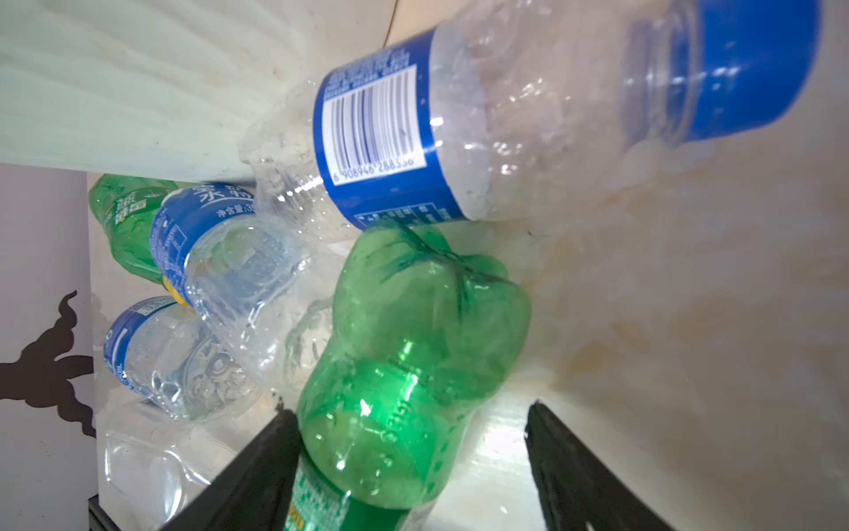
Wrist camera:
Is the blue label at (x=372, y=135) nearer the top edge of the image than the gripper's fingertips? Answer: yes
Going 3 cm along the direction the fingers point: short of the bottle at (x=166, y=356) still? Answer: yes
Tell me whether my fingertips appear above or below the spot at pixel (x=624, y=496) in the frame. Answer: above
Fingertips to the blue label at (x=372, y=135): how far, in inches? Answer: 3.2 in
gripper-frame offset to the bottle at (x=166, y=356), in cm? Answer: 13.4 cm left, then 3.5 cm down, then 6.3 cm forward
